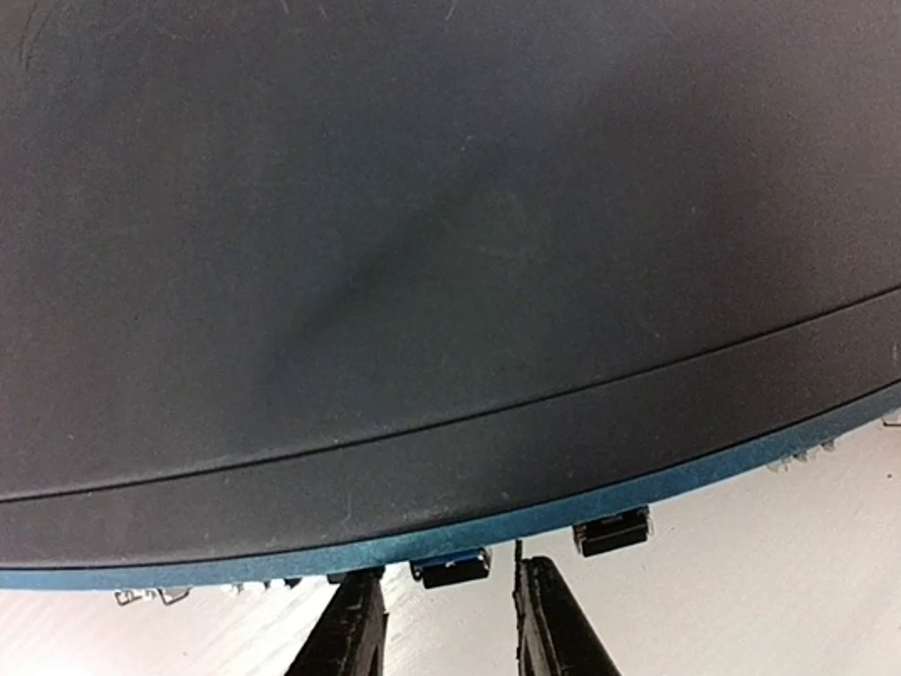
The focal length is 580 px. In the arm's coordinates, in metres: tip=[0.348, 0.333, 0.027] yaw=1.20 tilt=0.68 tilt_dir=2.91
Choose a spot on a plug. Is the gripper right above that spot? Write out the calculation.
Plug: at (453, 569)
Where the gripper would land: (449, 588)
Offset right in the image ~ 0.000 m
Offset up in the image ~ 0.004 m
Image right, in the arm's axes = (cos(yaw), sin(yaw)) = (cos(1.20), sin(1.20)) = (0.362, 0.932)
Image up, in the arm's axes = (-sin(yaw), cos(yaw)) = (-0.932, 0.362)
Move = offset right * image right + offset up * image up = 0.000 * (0.362, 0.932) + 0.004 * (-0.932, 0.362) = (-0.004, 0.001) m
Goal = tip + move = (0.348, 0.333) + (-0.004, 0.001) = (0.344, 0.334) m
Distance to move = sqrt((-0.004)**2 + 0.001**2) = 0.004 m
Lined up (within 0.02 m)? 0.004 < 0.02, so yes
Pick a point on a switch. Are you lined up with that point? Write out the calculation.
Switch: at (432, 193)
Where the gripper would land: (449, 588)
Offset right in the image ~ -0.001 m
Offset up in the image ~ 0.068 m
Image right, in the arm's axes = (cos(yaw), sin(yaw)) = (cos(1.20), sin(1.20)) = (0.362, 0.932)
Image up, in the arm's axes = (-sin(yaw), cos(yaw)) = (-0.932, 0.362)
Move = offset right * image right + offset up * image up = -0.001 * (0.362, 0.932) + 0.068 * (-0.932, 0.362) = (-0.064, 0.024) m
Goal = tip + move = (0.348, 0.333) + (-0.064, 0.024) = (0.284, 0.357) m
Distance to move = sqrt((-0.064)**2 + 0.024**2) = 0.068 m
Lined up (within 0.02 m)? 0.068 >= 0.02, so no
